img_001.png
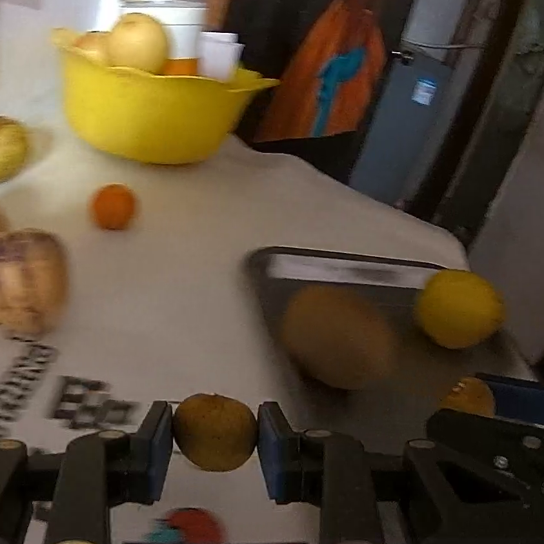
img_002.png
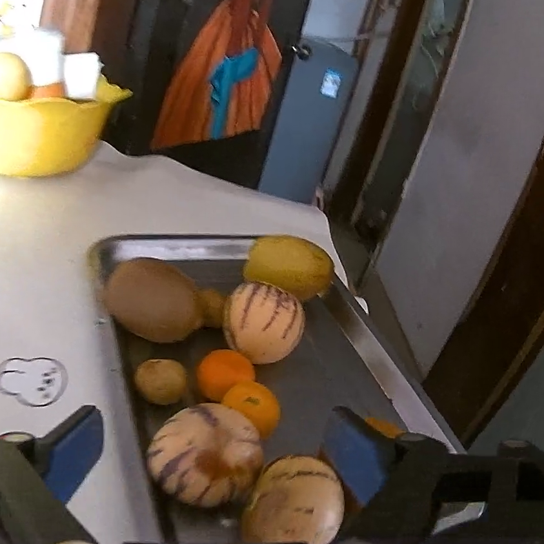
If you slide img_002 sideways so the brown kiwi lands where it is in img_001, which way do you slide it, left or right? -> Right.
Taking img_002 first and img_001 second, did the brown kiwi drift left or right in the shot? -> Right.
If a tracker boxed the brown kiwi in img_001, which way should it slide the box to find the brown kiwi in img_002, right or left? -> Left.
